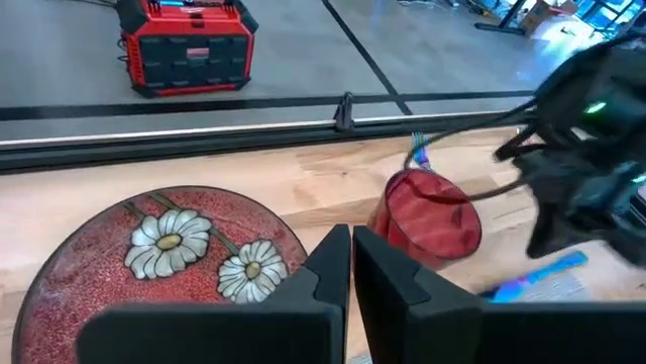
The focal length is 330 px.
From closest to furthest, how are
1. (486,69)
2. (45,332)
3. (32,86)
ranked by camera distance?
(45,332) → (32,86) → (486,69)

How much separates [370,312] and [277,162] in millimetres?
343

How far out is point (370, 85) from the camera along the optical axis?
87.50 inches

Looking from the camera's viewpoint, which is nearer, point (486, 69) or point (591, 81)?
point (591, 81)

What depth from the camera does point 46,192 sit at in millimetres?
302

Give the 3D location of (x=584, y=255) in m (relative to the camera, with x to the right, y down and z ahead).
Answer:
(0.384, 0.104, 0.479)

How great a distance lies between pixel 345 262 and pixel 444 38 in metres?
3.57

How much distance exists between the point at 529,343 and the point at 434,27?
146.74 inches

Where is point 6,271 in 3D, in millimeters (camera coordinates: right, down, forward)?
(-252, 68, 256)

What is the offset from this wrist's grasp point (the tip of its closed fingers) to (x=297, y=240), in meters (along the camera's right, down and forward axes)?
(-0.038, 0.035, 0.212)

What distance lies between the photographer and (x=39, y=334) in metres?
0.22

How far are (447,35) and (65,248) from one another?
3.61 m

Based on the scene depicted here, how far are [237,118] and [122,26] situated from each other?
59.4 centimetres

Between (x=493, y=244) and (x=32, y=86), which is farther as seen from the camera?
(x=32, y=86)

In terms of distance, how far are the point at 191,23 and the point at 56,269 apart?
1376mm

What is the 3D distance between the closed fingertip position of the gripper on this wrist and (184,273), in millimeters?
228

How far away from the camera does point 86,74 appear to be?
154.9 centimetres

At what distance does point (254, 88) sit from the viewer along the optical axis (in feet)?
6.05

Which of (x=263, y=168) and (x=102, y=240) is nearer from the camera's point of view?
(x=102, y=240)

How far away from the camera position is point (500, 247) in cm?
43.7

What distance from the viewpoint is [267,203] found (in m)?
0.37

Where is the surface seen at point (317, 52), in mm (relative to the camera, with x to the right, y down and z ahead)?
(-59, -930, 2286)

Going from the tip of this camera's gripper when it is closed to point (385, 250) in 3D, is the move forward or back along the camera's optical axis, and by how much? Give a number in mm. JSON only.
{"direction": "back", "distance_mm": 25}

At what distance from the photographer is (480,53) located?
126.48 inches

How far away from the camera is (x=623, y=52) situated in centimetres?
27.7

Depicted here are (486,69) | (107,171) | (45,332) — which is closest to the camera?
(45,332)

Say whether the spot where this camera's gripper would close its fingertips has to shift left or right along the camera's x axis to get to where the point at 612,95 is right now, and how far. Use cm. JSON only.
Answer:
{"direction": "right", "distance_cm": 24.0}
